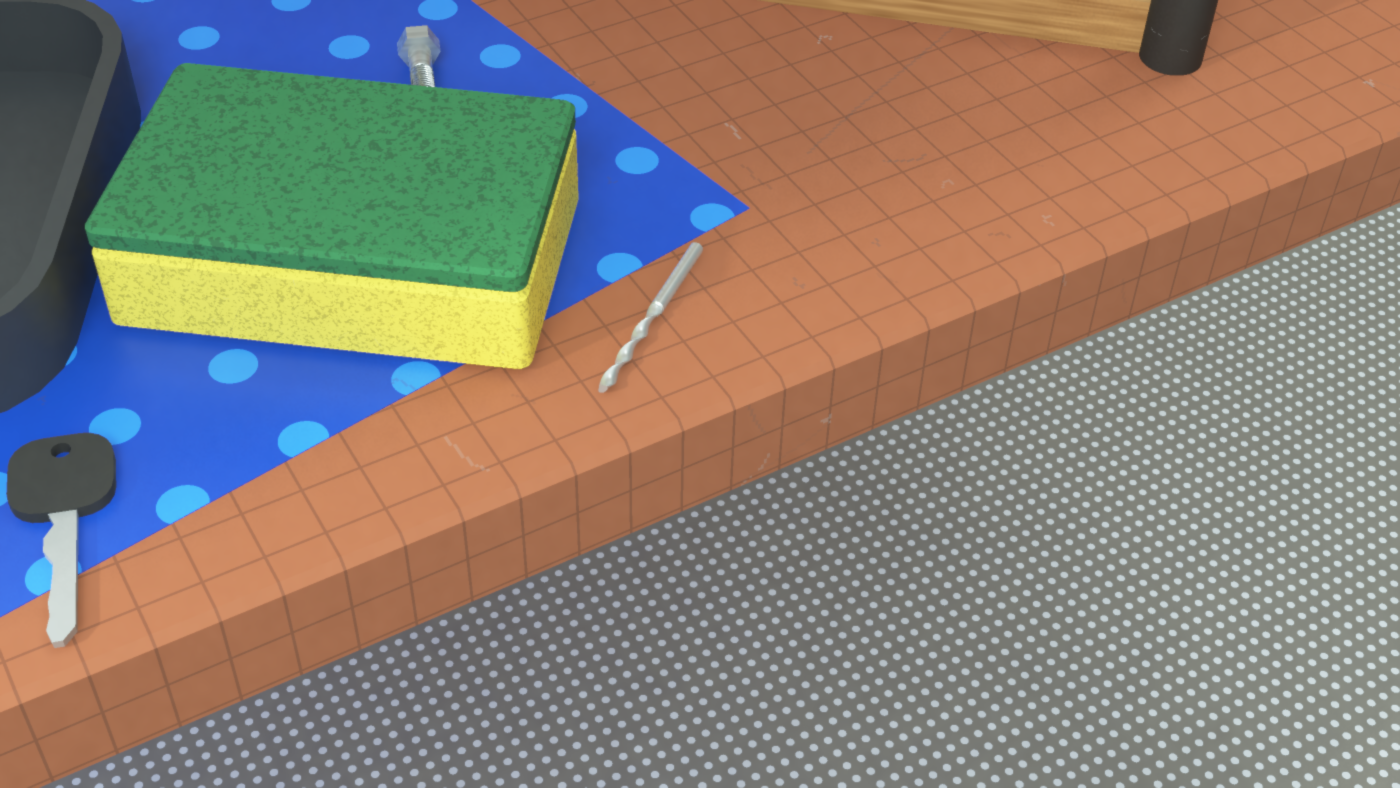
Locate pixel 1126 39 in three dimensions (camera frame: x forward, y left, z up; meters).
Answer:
(0.479, -0.112, 0.093)

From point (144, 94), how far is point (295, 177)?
91 millimetres

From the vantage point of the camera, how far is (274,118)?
0.406 m

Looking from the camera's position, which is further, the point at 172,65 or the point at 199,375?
the point at 172,65

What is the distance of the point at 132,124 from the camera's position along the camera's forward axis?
0.442 metres

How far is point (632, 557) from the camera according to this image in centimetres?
124.7

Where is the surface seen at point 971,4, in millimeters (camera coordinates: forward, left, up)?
(482, -72, 103)

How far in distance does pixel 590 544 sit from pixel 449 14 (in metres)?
0.169

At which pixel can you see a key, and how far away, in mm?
[62, 505], 360 mm

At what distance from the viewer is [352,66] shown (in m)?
0.470

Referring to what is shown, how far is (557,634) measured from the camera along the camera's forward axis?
120.0 centimetres

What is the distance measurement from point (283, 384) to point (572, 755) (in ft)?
2.557

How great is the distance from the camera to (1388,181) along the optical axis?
47.4cm

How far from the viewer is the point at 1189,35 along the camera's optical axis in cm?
46.6

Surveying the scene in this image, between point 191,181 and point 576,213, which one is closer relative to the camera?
point 191,181

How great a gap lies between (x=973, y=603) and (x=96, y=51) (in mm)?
872

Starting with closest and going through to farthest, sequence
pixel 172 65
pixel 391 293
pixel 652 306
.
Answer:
1. pixel 391 293
2. pixel 652 306
3. pixel 172 65

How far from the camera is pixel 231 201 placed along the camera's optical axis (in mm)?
386
